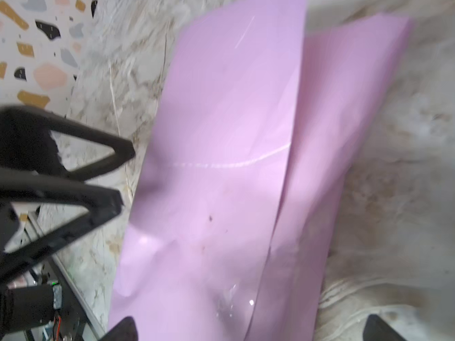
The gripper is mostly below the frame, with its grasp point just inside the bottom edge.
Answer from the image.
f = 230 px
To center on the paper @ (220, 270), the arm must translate left.
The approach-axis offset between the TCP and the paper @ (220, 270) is 2.5 cm.
